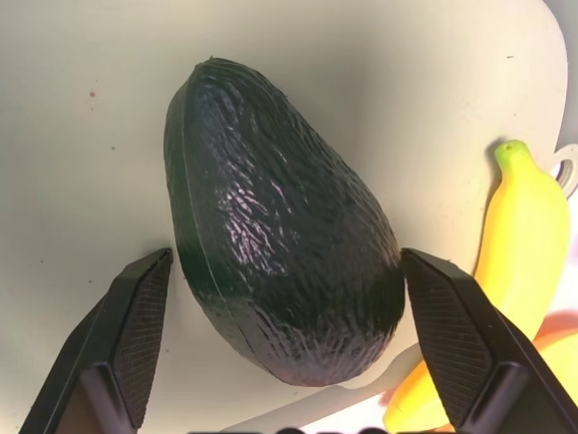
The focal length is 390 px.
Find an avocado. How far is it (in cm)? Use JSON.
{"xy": [284, 224], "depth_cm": 8.9}
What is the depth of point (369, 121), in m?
0.144
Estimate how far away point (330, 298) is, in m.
0.094
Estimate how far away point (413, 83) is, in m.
0.144
